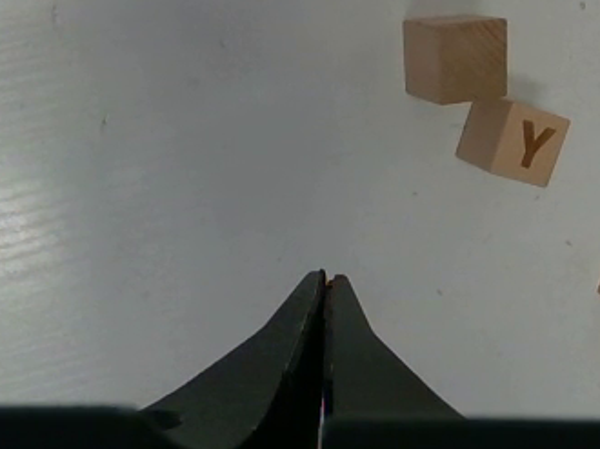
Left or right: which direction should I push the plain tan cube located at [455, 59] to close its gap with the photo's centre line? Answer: Left.
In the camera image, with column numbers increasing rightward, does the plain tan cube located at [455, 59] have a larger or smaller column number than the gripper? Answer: Larger.
